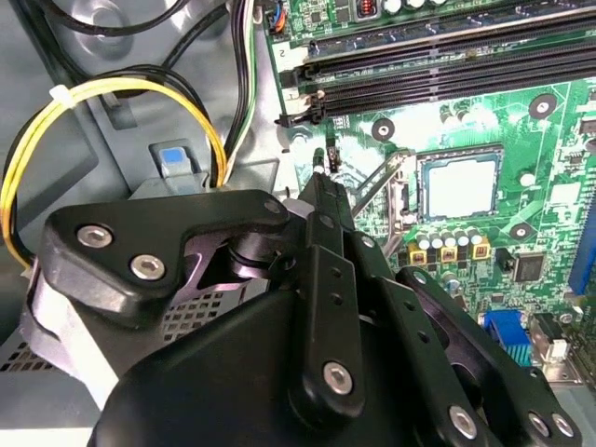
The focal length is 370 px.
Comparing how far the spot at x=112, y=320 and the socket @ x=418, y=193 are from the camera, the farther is the socket @ x=418, y=193.
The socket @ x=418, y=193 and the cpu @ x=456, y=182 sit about 0.8 in from each other.
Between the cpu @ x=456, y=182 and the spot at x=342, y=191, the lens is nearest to the spot at x=342, y=191.
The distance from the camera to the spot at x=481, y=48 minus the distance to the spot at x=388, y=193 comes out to -1.8 in.
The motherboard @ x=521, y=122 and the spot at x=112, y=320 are 7.7 in apart.
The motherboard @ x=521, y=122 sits 7.1 in from the camera.
